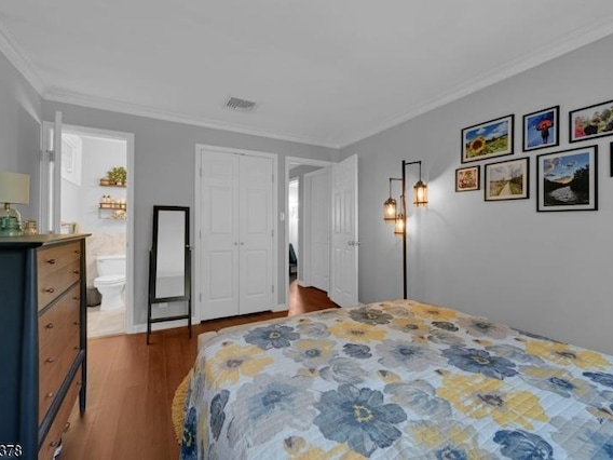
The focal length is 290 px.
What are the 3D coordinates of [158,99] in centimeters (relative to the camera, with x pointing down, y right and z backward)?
(-136, -155, -304)

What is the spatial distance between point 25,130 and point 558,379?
3.83 metres

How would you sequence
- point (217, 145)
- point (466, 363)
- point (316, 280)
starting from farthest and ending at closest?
point (316, 280) → point (217, 145) → point (466, 363)

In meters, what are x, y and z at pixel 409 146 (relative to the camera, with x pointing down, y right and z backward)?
(-0.97, 1.20, -3.34)

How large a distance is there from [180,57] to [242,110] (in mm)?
1035

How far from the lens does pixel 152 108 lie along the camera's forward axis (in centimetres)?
325

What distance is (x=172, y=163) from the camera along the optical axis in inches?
135

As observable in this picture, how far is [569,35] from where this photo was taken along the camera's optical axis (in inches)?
78.7

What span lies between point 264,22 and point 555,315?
9.62ft

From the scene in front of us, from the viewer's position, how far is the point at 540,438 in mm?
761

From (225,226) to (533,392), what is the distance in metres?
3.34

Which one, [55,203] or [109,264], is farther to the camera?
[109,264]

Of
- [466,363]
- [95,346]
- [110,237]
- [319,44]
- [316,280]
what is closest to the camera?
[466,363]

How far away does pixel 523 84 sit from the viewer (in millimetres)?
2330

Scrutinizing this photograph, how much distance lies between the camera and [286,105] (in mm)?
3182

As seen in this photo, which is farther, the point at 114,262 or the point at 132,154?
the point at 114,262

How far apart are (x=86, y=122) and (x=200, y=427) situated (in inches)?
128

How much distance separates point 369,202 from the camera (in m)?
3.96

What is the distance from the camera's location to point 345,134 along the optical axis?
4187 millimetres

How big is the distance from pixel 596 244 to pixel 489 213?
74 centimetres

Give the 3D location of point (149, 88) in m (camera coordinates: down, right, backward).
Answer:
(-1.36, -1.51, -2.79)

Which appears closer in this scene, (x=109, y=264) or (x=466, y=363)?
(x=466, y=363)

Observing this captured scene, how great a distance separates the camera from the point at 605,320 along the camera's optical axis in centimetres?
189
